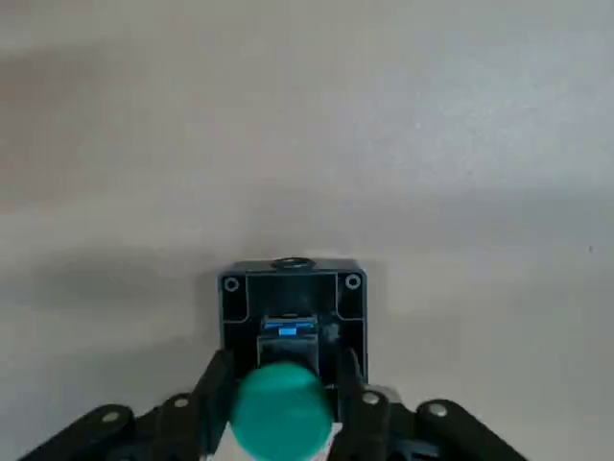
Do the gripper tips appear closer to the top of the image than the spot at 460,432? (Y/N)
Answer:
Y
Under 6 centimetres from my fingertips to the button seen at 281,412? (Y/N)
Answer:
Y
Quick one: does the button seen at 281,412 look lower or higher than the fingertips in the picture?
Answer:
lower
